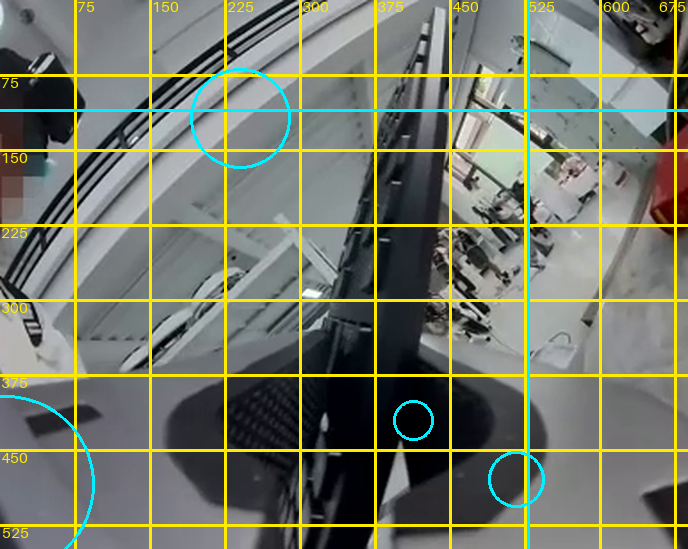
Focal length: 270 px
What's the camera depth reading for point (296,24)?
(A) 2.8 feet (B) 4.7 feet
B
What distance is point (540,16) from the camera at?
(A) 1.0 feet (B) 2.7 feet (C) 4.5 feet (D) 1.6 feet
C
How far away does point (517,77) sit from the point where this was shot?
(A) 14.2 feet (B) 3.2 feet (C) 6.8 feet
C
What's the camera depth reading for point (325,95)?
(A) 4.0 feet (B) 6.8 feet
B
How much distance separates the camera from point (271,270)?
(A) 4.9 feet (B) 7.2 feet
A
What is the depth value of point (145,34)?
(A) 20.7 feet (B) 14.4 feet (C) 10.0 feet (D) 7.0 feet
D
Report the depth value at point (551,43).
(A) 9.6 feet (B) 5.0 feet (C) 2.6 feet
B
